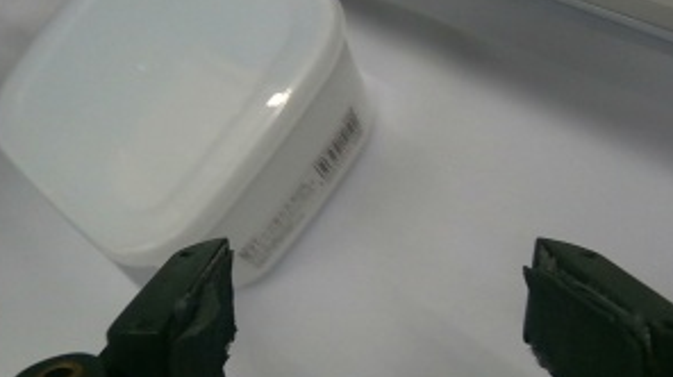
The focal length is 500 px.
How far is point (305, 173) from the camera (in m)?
0.17
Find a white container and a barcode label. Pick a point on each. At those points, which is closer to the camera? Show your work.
White container: at (183, 116), depth ≈ 15.9 cm
Barcode label: at (267, 239), depth ≈ 18.0 cm
Depths: 15.9 < 18.0
Answer: white container
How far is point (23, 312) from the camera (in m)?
0.24
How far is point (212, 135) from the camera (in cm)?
15.2
